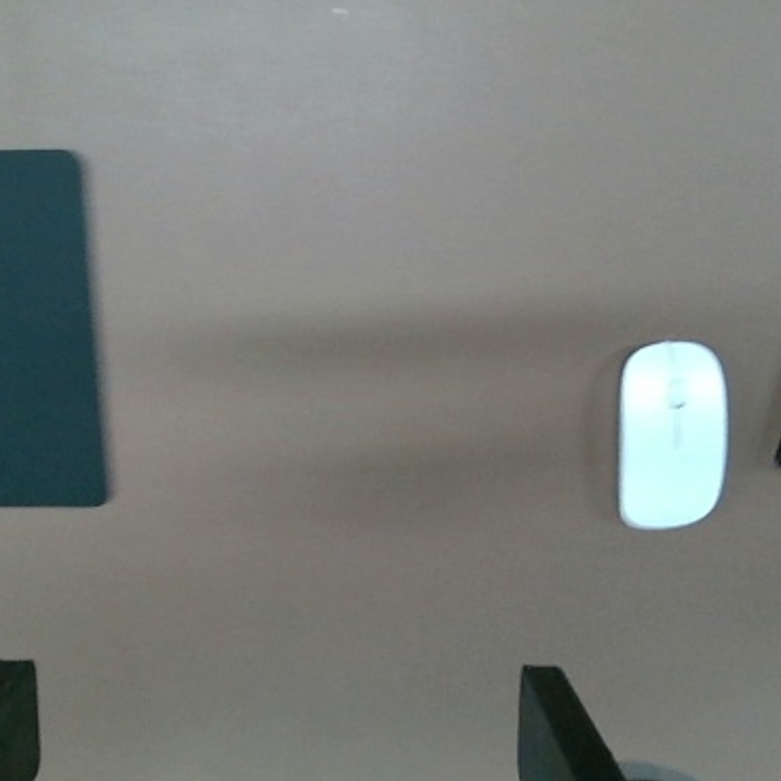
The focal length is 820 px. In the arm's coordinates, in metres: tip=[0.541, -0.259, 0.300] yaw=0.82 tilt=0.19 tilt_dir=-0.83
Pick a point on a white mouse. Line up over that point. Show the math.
White mouse: at (674, 395)
Going straight down, the gripper lands at: (320, 334)
Gap right in the picture ≈ 0.198 m
Gap up in the picture ≈ -0.035 m
Picture right, in the arm's axes = (cos(yaw), sin(yaw)) = (cos(0.82), sin(0.82)) = (0.682, 0.731)
Picture up, in the arm's axes = (-sin(yaw), cos(yaw)) = (-0.731, 0.682)
Move = gap right * picture right + gap up * picture up = 0.198 * (0.682, 0.731) + (-0.035) * (-0.731, 0.682) = (0.161, 0.121) m
Goal = tip + move = (0.541, -0.259) + (0.161, 0.121) = (0.702, -0.138) m
Distance to move = sqrt(0.161^2 + 0.121^2) = 0.201 m
Lined up before the move (within 0.02 m)? 0.201 >= 0.02, so no
